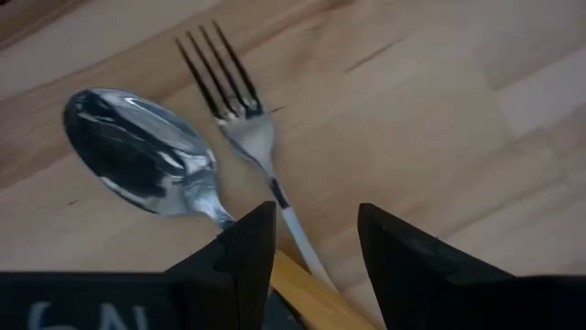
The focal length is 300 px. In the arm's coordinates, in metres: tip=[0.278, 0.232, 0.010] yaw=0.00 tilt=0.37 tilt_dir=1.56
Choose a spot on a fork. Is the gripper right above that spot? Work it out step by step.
Fork: pixel (236, 106)
Spot straight below the gripper: (318, 213)
Offset right in the image ≈ -0.035 m
Offset up in the image ≈ 0.045 m
Image right, in the arm's axes = (cos(yaw), sin(yaw)) = (cos(0.00), sin(0.00)) = (1.000, 0.000)
Image up, in the arm's axes = (-sin(yaw), cos(yaw)) = (0.000, 1.000)
Move = offset right × image right + offset up × image up = -0.035 × (1.000, 0.000) + 0.045 × (0.000, 1.000) = (-0.035, 0.045) m
New position = tip + move = (0.278, 0.232) + (-0.035, 0.045) = (0.243, 0.277) m
Length of the move = √((-0.035)² + 0.045²) = 0.057 m
Lined up (within 0.02 m)? 0.057 ≥ 0.02, so no
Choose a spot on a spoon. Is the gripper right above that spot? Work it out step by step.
Spoon: pixel (139, 146)
Spot straight below the gripper: (318, 213)
Offset right in the image ≈ -0.072 m
Offset up in the image ≈ 0.028 m
Image right, in the arm's axes = (cos(yaw), sin(yaw)) = (cos(0.00), sin(0.00)) = (1.000, 0.000)
Image up, in the arm's axes = (-sin(yaw), cos(yaw)) = (0.000, 1.000)
Move = offset right × image right + offset up × image up = -0.072 × (1.000, 0.000) + 0.028 × (0.000, 1.000) = (-0.072, 0.028) m
New position = tip + move = (0.278, 0.232) + (-0.072, 0.028) = (0.206, 0.260) m
Length of the move = √((-0.072)² + 0.028²) = 0.077 m
Lined up (within 0.02 m)? 0.077 ≥ 0.02, so no
